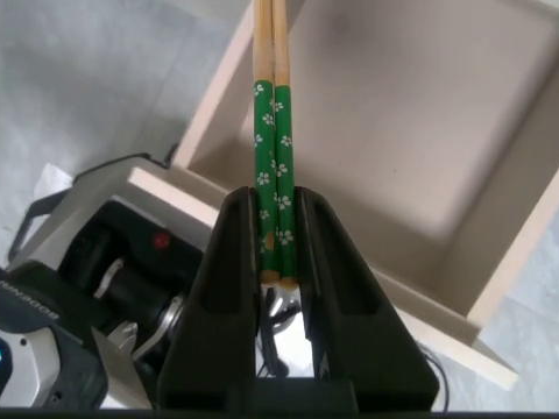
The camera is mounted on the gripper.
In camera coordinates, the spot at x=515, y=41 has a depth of 18.9 inches.
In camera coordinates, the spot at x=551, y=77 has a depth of 18.7 inches.
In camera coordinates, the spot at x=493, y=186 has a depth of 19.1 inches.
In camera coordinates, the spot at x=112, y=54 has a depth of 35.7 inches.
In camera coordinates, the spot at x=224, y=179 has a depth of 20.3 inches.
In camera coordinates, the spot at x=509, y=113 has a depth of 19.5 inches.
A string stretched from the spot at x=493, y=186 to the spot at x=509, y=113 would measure 3.8 inches.
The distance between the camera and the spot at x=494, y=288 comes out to 15.3 inches.
